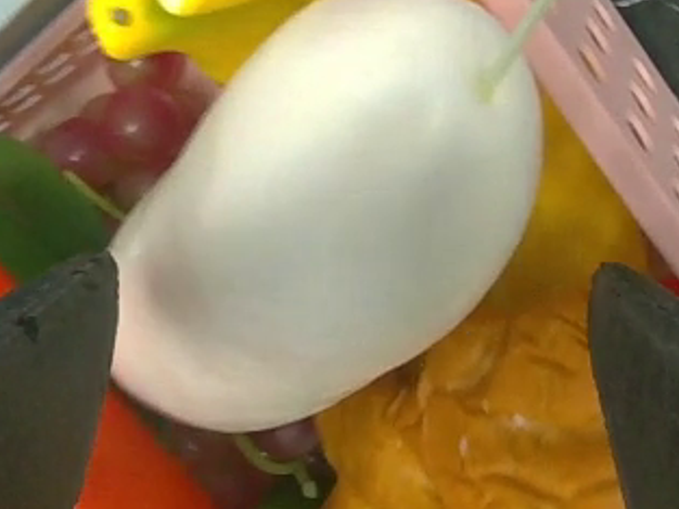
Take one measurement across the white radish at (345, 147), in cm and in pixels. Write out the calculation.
Actual size ≈ 4.9 cm
Endpoints: (241, 69), (505, 267)
Size in the image = sqrt((505 - 241)^2 + (267 - 69)^2) = 330 px
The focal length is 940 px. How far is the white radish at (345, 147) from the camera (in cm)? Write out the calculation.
Distance from the camera = focal length * actual size / size in the image = 940 * 4.9 / 330 = 14.0 cm
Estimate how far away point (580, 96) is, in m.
0.13
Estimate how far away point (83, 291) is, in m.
0.13
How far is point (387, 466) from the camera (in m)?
0.19
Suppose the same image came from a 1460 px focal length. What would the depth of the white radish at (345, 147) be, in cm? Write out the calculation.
Distance from the camera = focal length * actual size / size in the image = 1460 * 4.9 / 330 = 21.7 cm
